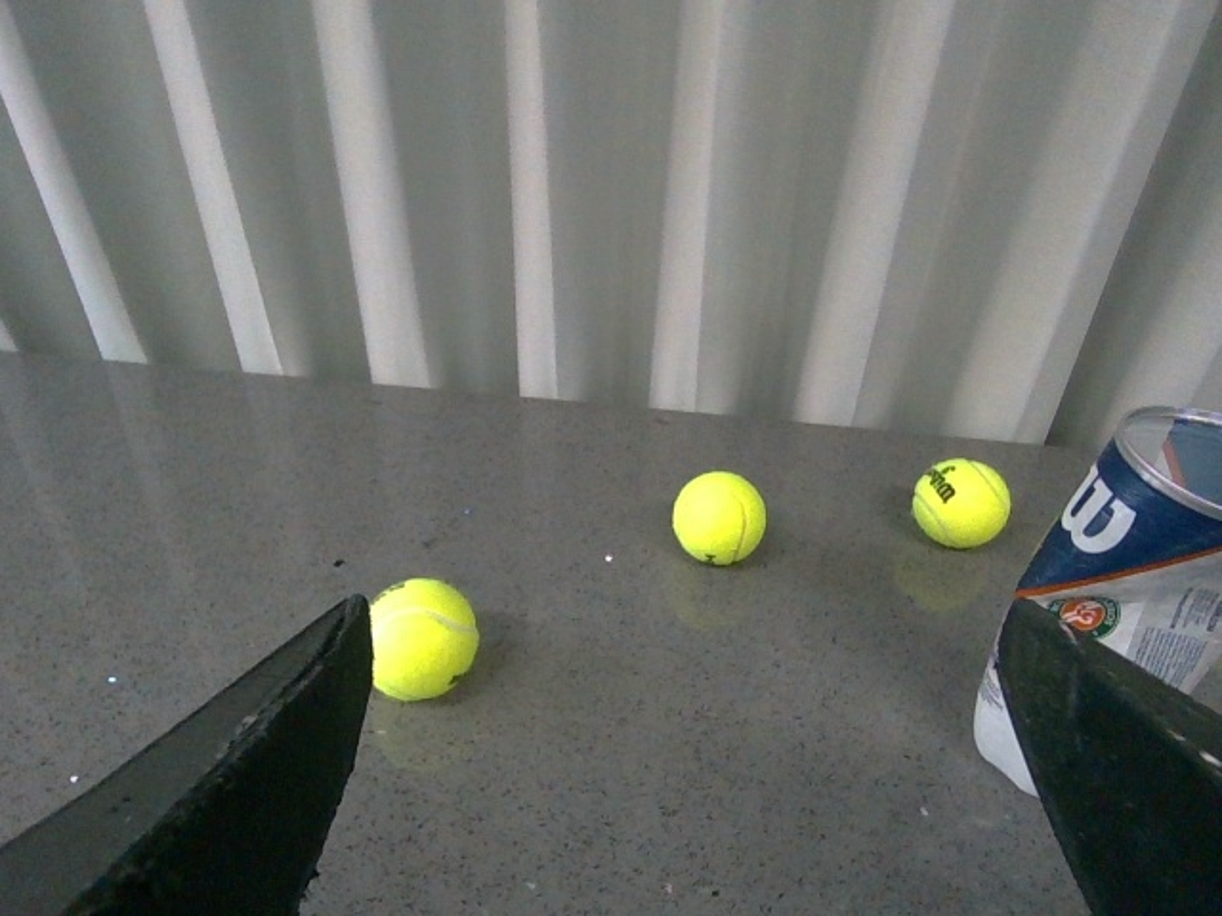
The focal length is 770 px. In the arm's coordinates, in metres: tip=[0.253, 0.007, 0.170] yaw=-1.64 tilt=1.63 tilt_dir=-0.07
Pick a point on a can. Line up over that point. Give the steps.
Can: pixel (1127, 575)
Going straight down, the gripper lands: below the picture
Error right in the picture ≈ 0.215 m
Error up in the picture ≈ 0.185 m
Picture right, in the arm's axes = (cos(yaw), sin(yaw)) = (cos(-1.64), sin(-1.64)) = (-0.069, -0.998)
Picture up, in the arm's axes = (-sin(yaw), cos(yaw)) = (0.998, -0.069)
Move = error right * picture right + error up * picture up = 0.215 * (-0.069, -0.998) + 0.185 * (0.998, -0.069) = (0.170, -0.227) m
Target = tip + move = (0.253, 0.007) + (0.170, -0.227) = (0.423, -0.220) m
Length of the move = sqrt(0.170^2 + (-0.227)^2) = 0.284 m
Already lined up (within 0.02 m)? 0.284 >= 0.02, so no
